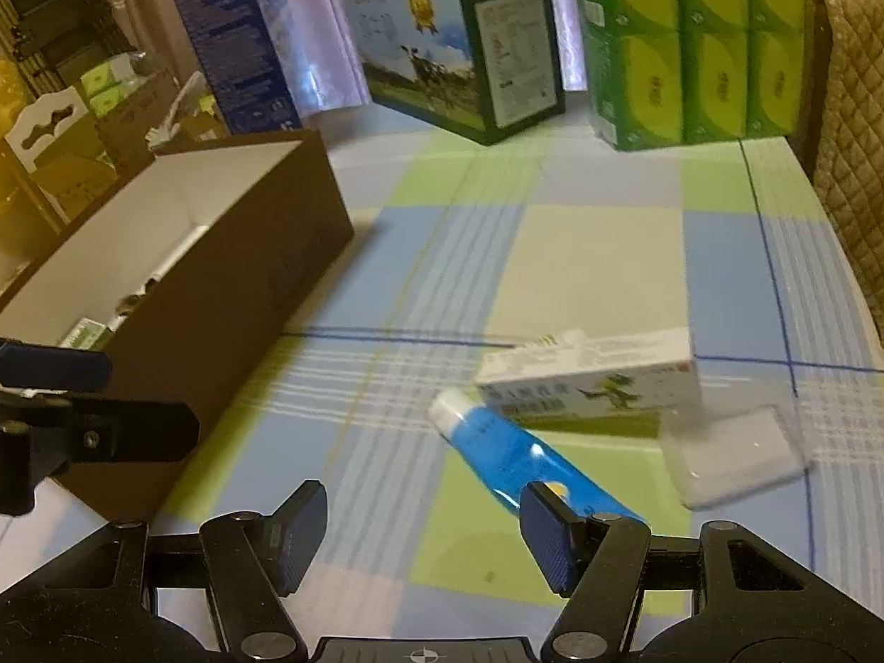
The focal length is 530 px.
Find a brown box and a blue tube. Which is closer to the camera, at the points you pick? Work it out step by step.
Brown box: pixel (265, 196), depth ≈ 38.3 cm
Blue tube: pixel (505, 456), depth ≈ 29.4 cm
Compare the depths: 29.4 < 38.3
Closer to the camera: blue tube
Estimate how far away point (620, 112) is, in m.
0.472
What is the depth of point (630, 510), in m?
0.273
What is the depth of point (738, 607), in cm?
5.9
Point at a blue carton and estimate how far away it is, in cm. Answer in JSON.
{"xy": [233, 10], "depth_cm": 47.1}
